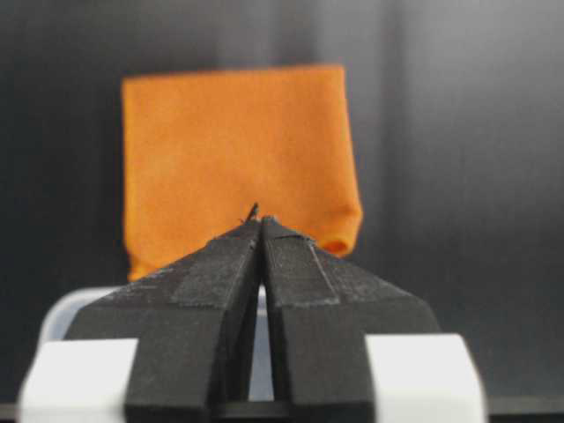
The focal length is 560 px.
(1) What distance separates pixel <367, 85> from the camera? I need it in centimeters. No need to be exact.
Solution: around 41 centimeters
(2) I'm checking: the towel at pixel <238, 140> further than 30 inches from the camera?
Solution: no
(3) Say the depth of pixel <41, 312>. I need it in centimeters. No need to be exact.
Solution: around 38 centimeters
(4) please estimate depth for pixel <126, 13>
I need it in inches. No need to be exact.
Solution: around 17 inches
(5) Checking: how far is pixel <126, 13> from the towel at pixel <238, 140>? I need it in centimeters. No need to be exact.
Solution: around 13 centimeters
